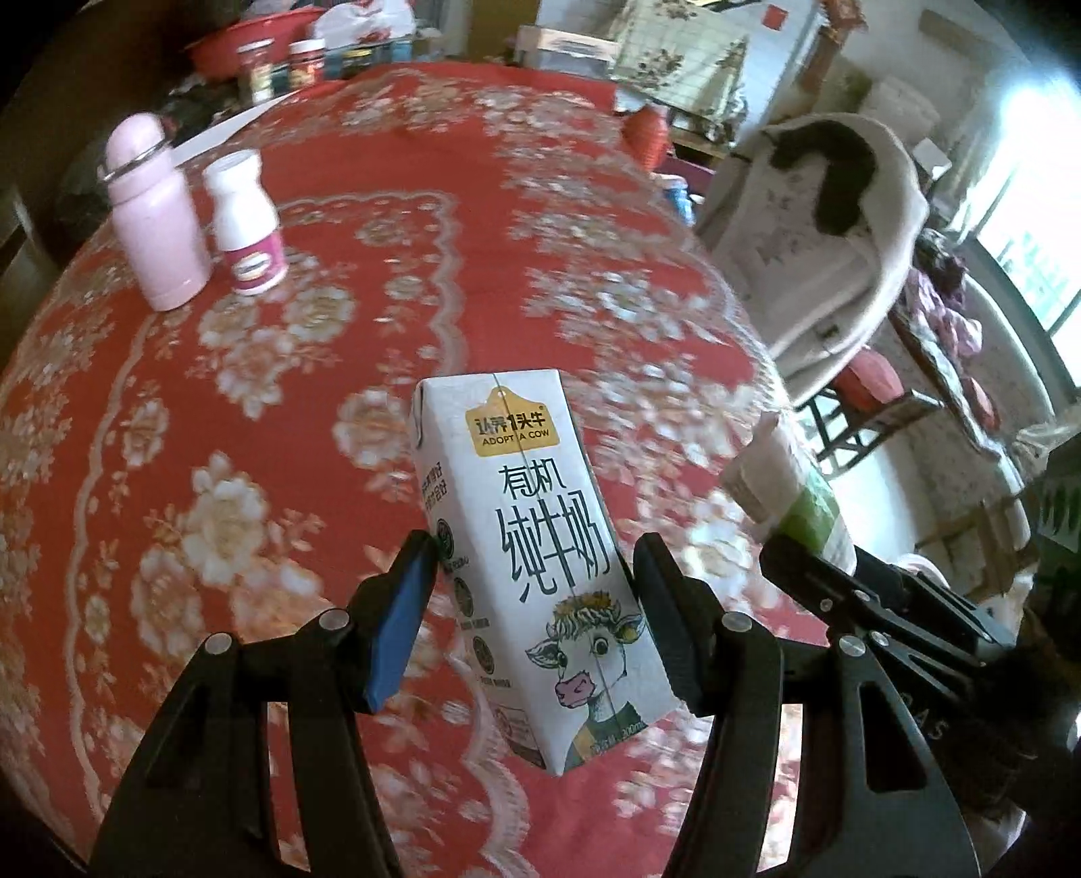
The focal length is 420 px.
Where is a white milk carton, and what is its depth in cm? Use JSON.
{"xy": [534, 539], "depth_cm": 10.5}
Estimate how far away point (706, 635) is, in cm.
7.2
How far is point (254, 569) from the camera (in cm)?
16.3
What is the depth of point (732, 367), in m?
0.300
